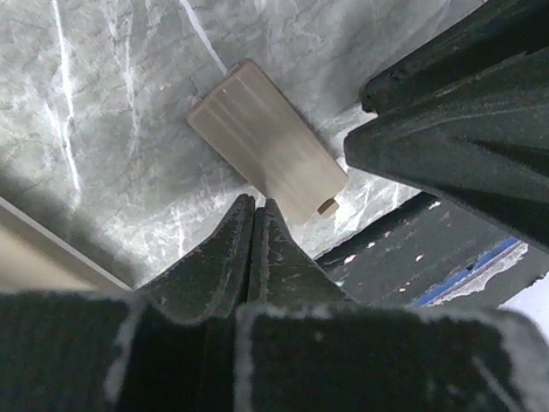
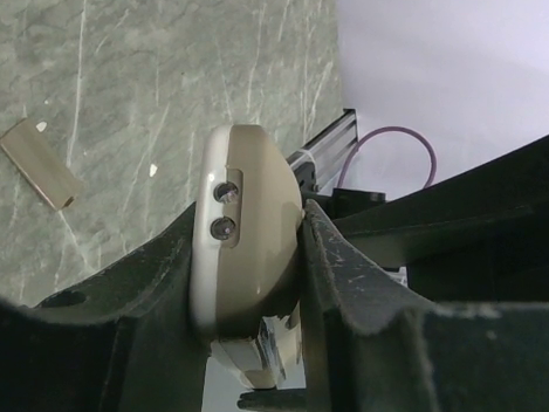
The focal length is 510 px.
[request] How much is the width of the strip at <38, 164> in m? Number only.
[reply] 0.022
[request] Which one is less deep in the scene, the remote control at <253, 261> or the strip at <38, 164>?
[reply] remote control
